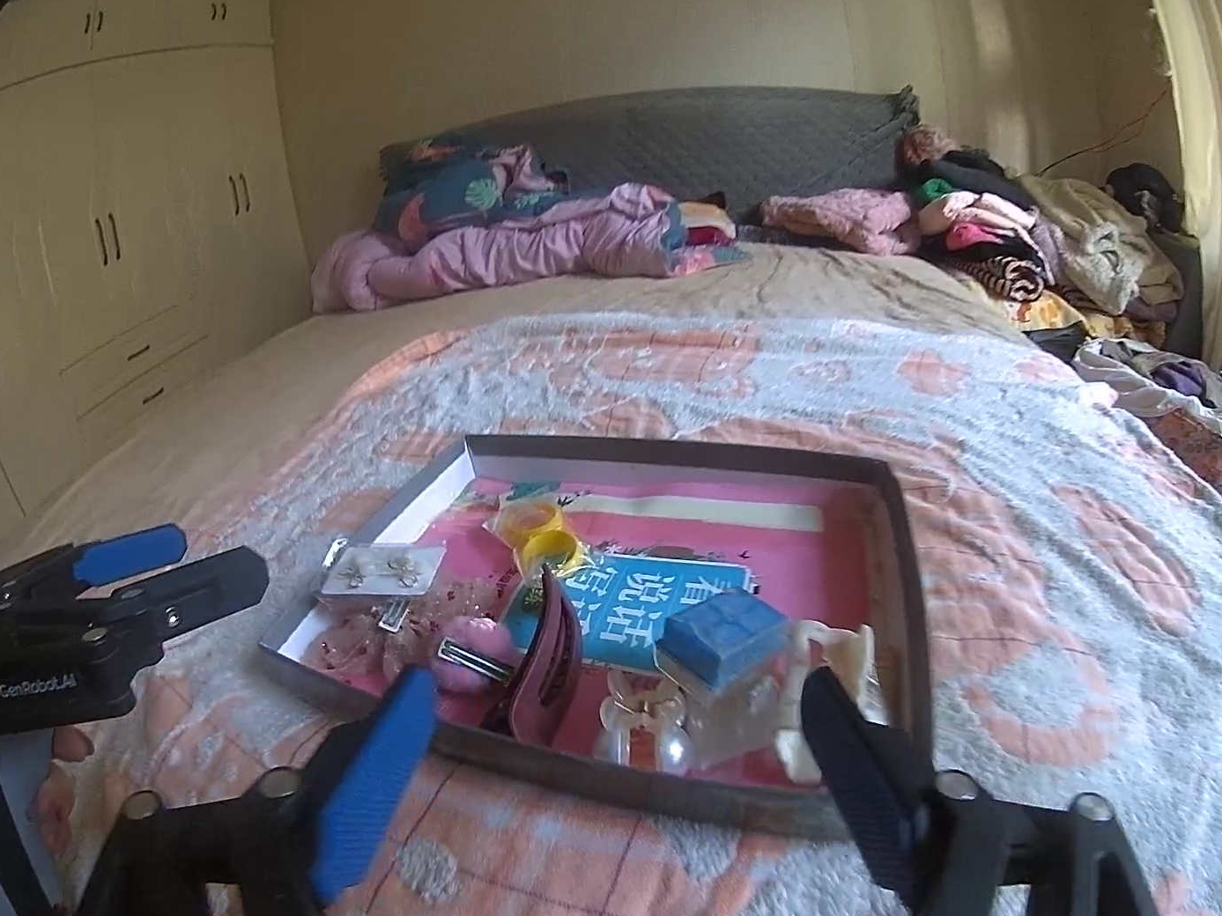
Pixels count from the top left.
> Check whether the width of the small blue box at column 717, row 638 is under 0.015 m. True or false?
false
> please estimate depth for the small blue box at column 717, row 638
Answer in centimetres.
Roughly 18.5 cm.
